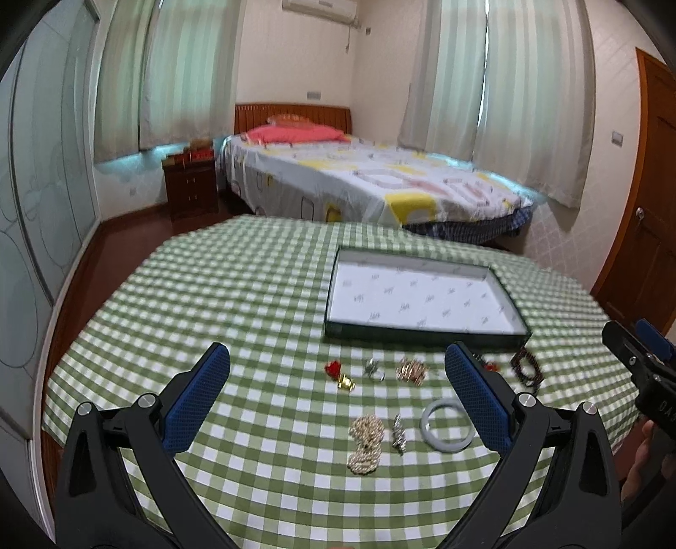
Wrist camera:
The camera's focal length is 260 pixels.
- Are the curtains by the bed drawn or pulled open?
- The curtains are drawn across the windows.
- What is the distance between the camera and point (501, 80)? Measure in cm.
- The camera is 121.7 cm from point (501, 80).
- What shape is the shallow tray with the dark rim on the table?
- Rectangular
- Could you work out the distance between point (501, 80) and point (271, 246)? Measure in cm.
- Roughly 200.2 cm in a straight line.
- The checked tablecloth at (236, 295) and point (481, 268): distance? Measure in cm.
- Just about 49.2 cm.
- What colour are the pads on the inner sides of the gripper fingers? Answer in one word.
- Blue
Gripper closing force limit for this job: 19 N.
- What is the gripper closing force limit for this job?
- 19 N
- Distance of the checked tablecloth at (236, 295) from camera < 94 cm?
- yes
